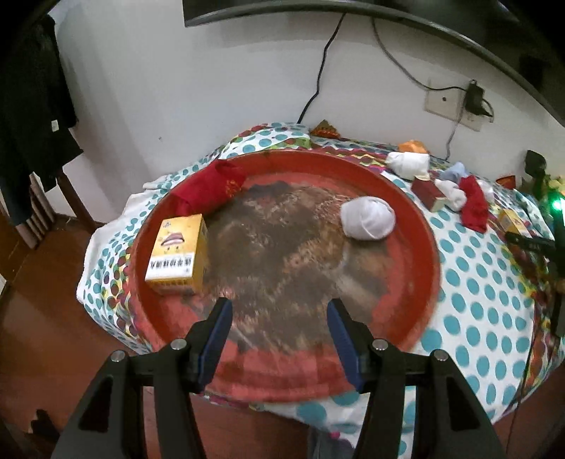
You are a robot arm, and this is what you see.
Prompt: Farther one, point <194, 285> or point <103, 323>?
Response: point <103, 323>

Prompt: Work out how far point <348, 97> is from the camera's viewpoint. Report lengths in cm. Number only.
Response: 38

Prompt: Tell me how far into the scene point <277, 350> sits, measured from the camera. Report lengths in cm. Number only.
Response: 16

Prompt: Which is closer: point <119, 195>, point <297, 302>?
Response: point <297, 302>

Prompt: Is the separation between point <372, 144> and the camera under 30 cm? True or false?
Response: False.

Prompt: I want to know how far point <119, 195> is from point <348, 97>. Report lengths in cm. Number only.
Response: 104

